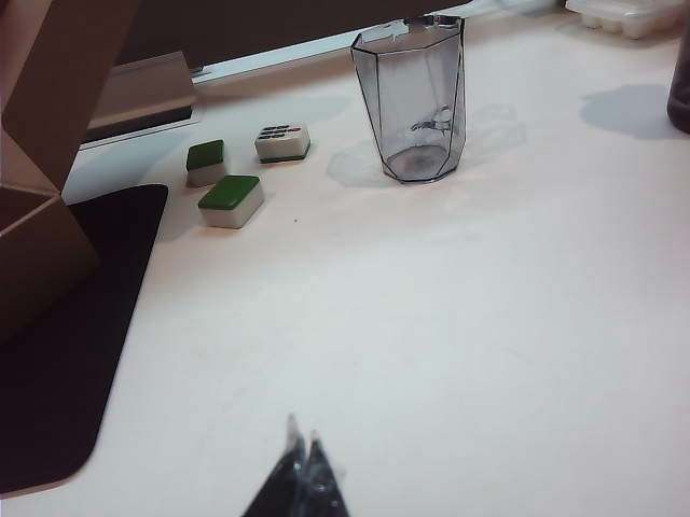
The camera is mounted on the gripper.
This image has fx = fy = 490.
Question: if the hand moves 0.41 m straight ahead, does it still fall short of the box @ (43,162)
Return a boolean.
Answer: false

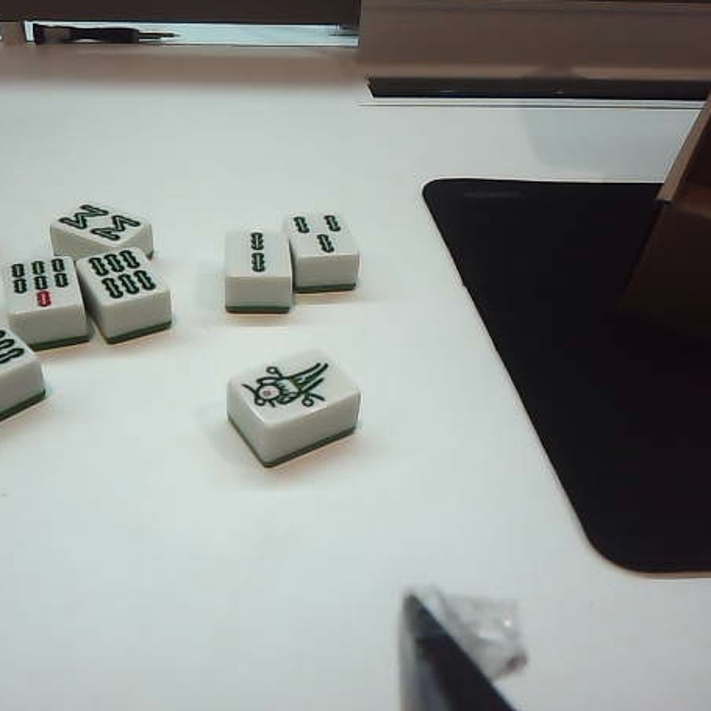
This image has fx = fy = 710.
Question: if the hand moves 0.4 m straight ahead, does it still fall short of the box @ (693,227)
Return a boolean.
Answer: false

